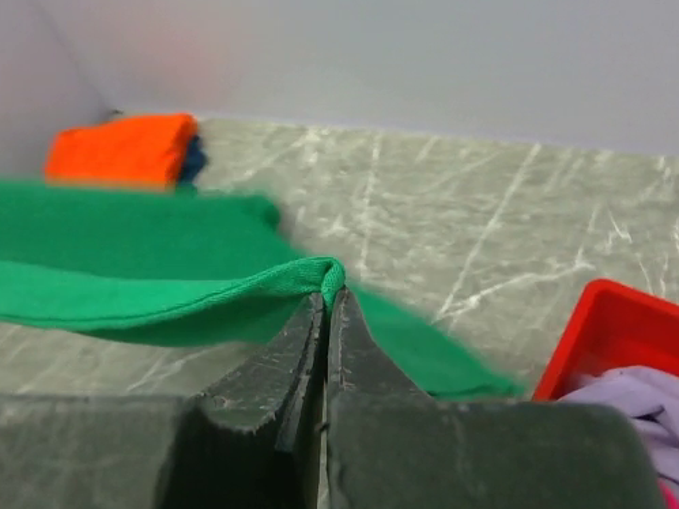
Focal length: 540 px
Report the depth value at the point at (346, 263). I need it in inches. 28.5 inches
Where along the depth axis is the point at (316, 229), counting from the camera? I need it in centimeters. 76.7 centimeters
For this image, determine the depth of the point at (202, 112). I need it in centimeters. 97.9 centimeters
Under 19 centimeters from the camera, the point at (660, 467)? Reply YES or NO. NO
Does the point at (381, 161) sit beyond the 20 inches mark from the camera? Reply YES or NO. YES
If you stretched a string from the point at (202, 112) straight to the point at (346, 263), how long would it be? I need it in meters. 0.456 meters
